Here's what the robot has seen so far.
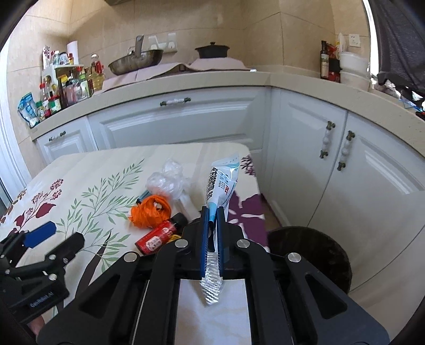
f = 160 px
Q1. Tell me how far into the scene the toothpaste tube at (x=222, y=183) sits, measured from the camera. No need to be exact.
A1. ~16 centimeters.

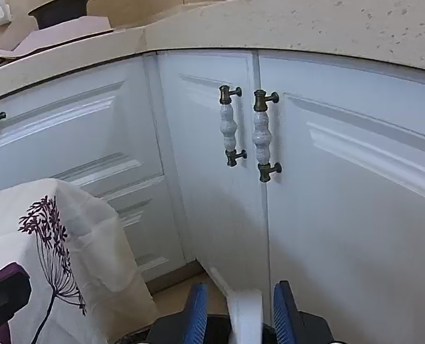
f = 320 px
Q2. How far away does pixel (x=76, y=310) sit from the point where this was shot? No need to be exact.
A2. ~32 centimeters.

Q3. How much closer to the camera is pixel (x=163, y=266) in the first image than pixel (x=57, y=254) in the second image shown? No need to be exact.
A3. 26 centimeters.

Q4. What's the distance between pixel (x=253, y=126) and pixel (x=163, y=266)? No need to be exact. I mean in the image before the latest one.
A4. ~73 centimeters.

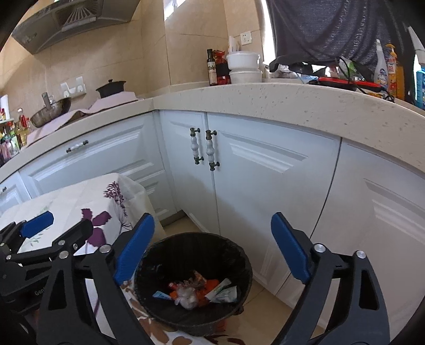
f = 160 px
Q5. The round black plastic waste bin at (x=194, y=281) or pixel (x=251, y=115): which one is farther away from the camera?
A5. The round black plastic waste bin at (x=194, y=281).

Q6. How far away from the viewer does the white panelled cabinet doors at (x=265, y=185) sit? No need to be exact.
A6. ~35 centimeters.

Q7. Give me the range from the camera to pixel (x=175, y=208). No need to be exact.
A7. ~99 centimeters.

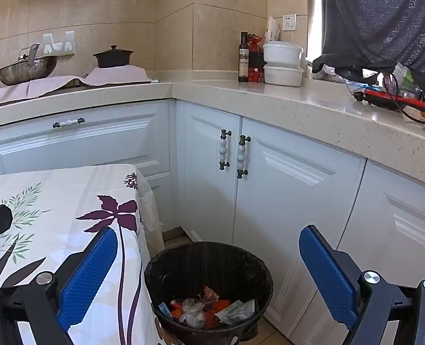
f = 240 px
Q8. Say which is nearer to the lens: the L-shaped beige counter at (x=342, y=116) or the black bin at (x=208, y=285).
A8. The L-shaped beige counter.

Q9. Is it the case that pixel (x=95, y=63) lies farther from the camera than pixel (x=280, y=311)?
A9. Yes.

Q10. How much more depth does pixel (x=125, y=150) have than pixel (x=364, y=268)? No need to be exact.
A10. ~49 centimeters.

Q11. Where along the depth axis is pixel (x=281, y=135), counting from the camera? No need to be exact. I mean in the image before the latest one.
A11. ~27 centimeters.

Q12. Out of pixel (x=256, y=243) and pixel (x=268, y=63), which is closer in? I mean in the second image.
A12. Pixel (x=268, y=63).

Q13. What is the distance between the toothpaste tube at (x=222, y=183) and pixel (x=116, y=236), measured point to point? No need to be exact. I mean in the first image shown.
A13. ~16 centimeters.

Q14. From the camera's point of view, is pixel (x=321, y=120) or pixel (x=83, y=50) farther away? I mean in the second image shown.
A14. Pixel (x=83, y=50).

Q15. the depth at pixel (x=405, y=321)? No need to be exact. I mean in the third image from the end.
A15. ~26 centimeters.

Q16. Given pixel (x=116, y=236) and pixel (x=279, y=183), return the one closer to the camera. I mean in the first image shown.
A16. Pixel (x=116, y=236).

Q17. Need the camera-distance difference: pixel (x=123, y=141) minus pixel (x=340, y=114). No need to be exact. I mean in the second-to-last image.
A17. ~52 centimeters.

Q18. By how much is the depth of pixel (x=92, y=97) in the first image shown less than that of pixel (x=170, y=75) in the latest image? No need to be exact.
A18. 67 centimeters.

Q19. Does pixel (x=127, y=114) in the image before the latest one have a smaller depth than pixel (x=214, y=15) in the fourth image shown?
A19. Yes.

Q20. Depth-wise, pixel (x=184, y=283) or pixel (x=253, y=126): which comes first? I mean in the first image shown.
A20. Pixel (x=184, y=283).

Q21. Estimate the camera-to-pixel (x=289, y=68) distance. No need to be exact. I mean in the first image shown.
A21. ~63 centimeters.

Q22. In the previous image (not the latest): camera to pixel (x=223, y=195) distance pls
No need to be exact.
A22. ~51 centimeters.

